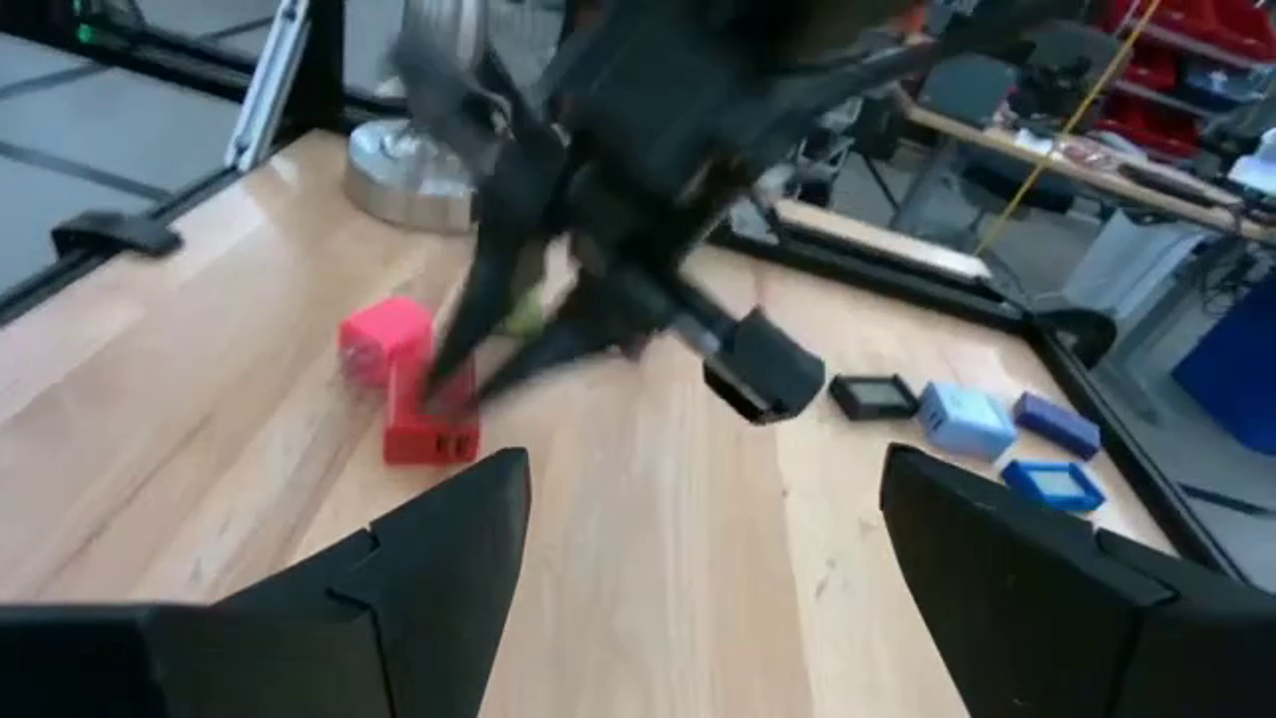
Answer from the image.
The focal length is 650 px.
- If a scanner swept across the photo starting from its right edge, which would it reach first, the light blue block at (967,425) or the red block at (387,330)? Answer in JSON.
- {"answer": "the light blue block"}
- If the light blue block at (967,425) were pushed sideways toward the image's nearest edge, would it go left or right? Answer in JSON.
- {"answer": "right"}
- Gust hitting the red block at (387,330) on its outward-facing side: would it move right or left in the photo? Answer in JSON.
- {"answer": "right"}
